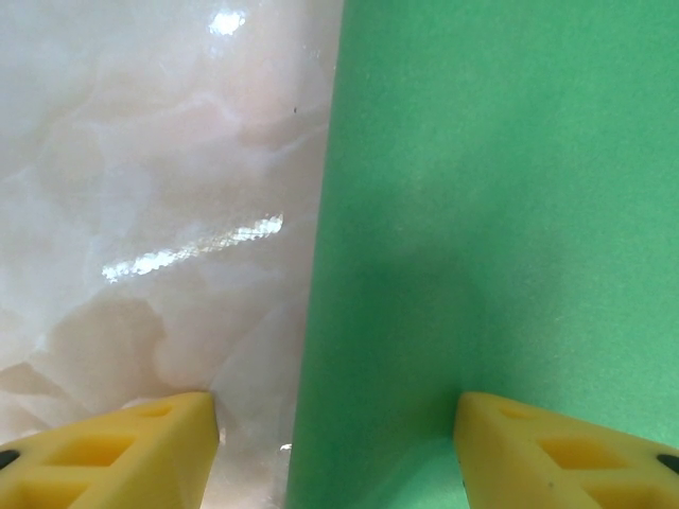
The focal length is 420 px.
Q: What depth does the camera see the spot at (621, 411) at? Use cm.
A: Approximately 8.5 cm.
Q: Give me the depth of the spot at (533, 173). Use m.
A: It's roughly 0.076 m from the lens.
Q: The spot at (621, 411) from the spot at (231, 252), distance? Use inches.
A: It's about 3.3 in.
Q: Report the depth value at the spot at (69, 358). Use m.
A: The spot at (69, 358) sits about 0.084 m away.
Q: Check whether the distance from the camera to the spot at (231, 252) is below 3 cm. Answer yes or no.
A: no
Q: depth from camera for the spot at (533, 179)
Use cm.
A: Somewhere near 7.7 cm.
